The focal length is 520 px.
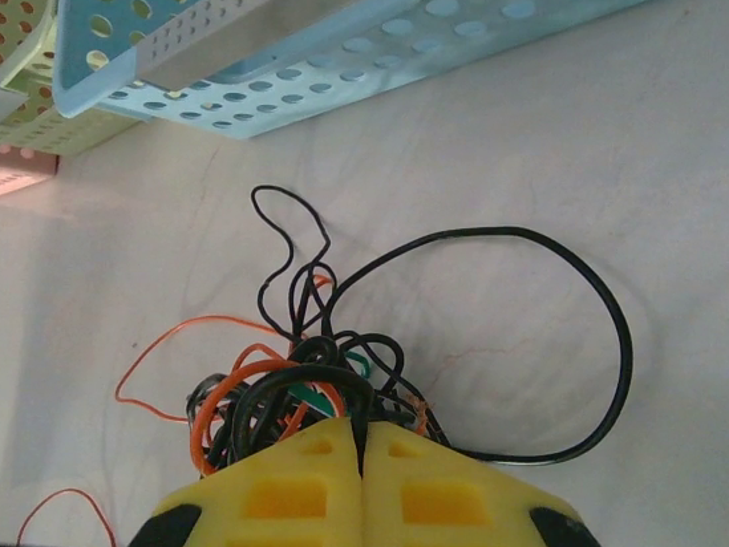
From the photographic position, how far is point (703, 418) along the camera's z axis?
0.124 meters

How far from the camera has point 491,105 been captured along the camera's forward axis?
166mm

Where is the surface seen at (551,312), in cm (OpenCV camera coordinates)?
(5.3, 1.1, 14.9)

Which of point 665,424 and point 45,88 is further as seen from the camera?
point 45,88

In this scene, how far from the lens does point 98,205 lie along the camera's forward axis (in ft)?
1.136

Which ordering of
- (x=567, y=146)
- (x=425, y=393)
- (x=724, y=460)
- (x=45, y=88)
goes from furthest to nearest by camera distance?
(x=45, y=88), (x=425, y=393), (x=567, y=146), (x=724, y=460)

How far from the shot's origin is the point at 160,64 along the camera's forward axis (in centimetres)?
14.1

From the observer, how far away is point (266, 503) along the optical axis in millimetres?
73

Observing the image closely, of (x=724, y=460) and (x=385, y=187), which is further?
(x=385, y=187)

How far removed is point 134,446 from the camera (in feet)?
0.951

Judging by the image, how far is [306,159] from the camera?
22.0cm

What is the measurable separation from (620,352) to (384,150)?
105 mm

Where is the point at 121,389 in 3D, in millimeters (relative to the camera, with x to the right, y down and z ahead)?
(-143, 68, 305)

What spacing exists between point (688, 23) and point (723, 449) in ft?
0.346

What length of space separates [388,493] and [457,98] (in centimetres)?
14.0

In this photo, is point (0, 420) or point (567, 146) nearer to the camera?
point (567, 146)

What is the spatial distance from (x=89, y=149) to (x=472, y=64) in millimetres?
300

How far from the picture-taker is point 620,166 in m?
0.140

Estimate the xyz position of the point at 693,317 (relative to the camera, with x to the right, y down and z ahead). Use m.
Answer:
(0.080, 0.011, 0.127)

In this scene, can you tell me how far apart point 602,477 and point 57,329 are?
0.369 meters

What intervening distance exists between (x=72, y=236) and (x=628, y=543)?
1.242ft

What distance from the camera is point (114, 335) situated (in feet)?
1.039

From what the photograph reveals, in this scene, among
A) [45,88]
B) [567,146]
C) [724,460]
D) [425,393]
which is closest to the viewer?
[724,460]
